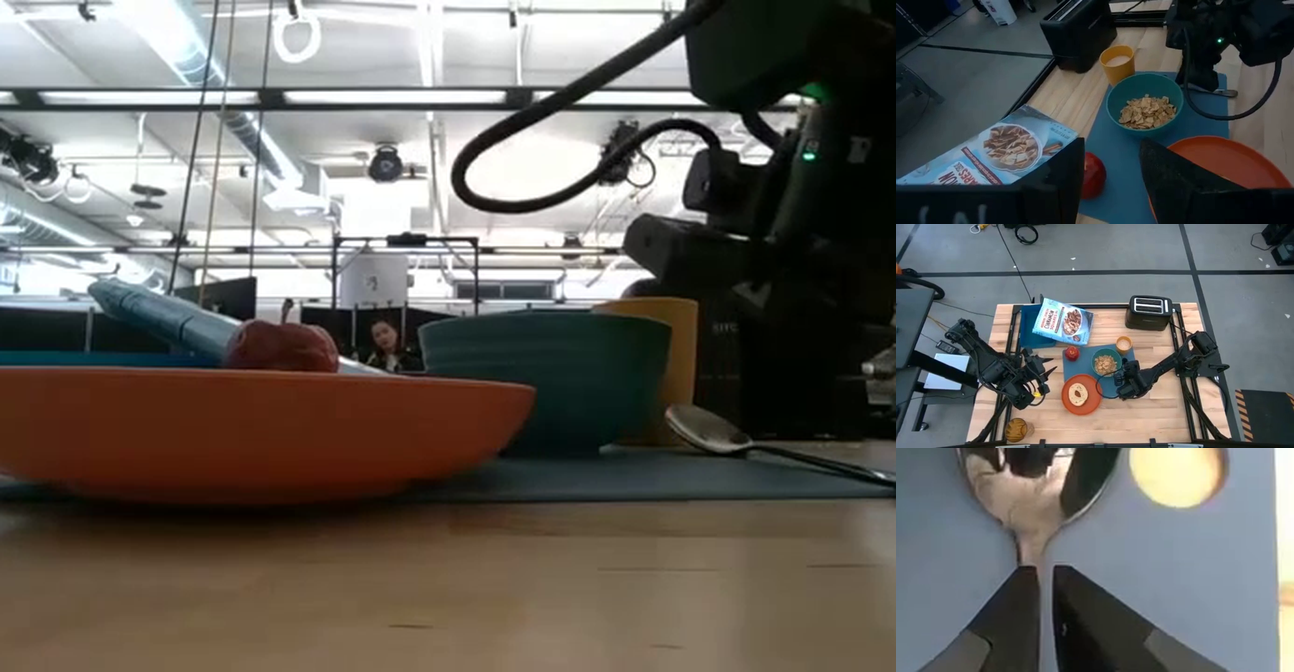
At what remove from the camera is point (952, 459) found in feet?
0.38

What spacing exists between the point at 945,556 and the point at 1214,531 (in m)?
0.07

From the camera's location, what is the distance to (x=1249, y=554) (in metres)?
0.13

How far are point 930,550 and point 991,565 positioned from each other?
0.02m

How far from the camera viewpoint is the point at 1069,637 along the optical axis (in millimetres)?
88

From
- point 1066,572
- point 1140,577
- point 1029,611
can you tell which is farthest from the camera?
point 1140,577

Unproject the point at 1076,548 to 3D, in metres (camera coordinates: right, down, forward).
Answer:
(-0.005, -0.003, 0.121)

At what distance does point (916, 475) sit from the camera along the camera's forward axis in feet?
0.38

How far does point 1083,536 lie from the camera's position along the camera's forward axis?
12.1 centimetres

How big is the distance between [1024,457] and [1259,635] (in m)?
0.07

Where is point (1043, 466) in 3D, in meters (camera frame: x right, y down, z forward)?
(-0.012, -0.022, 0.113)

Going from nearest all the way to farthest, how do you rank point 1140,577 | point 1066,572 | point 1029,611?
point 1029,611
point 1066,572
point 1140,577

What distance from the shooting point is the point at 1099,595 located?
90 millimetres

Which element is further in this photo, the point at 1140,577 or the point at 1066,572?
the point at 1140,577

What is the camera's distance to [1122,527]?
4.82 inches

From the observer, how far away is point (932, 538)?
0.384 feet

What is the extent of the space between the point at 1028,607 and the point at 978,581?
0.04 meters

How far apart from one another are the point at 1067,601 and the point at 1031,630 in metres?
0.01

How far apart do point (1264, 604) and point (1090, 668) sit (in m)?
0.07

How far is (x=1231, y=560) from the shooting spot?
0.13 meters

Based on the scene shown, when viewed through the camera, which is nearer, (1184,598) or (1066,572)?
(1066,572)

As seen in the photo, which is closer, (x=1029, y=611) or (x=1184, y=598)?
(x=1029, y=611)

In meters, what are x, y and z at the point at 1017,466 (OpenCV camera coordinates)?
(-0.018, -0.022, 0.112)
